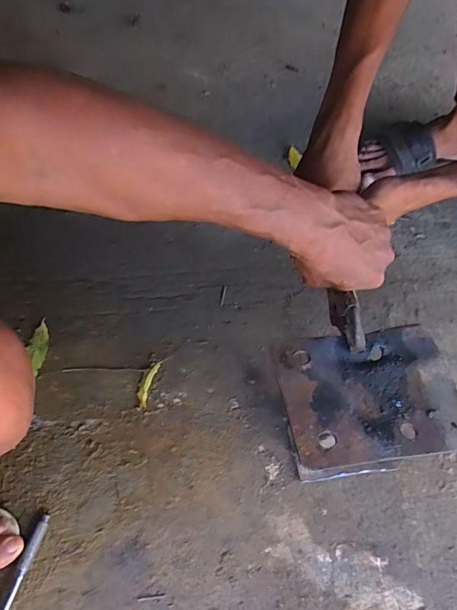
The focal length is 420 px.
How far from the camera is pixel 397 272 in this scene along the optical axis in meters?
0.755

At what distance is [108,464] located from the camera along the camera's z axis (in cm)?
54.5

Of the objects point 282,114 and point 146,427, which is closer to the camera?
point 146,427

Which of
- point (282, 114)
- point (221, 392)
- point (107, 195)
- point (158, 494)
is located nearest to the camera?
point (107, 195)

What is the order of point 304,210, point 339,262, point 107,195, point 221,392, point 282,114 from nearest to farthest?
1. point 107,195
2. point 304,210
3. point 339,262
4. point 221,392
5. point 282,114

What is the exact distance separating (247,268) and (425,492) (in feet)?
1.422

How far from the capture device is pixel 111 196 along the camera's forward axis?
0.280 m

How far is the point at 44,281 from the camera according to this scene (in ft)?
2.234

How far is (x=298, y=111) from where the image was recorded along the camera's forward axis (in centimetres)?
95.5

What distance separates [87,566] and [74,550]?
26 mm

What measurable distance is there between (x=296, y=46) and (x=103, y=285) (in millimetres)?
685

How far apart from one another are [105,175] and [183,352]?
413mm

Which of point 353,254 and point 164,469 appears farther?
point 164,469

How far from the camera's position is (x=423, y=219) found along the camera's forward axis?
829 mm

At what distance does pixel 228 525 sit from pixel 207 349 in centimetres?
26.3

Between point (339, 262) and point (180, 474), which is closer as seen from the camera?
point (339, 262)

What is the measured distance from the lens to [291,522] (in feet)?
1.759

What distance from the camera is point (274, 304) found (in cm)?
71.5

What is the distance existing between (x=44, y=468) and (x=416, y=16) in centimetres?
125.1

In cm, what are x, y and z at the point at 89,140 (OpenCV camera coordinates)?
(-8.0, -9.0, 24.8)

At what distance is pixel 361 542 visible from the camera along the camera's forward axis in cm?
53.2

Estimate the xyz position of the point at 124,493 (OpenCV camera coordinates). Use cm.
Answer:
(-14.2, 25.8, 52.8)

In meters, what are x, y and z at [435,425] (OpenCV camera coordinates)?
(0.185, 0.111, 0.383)
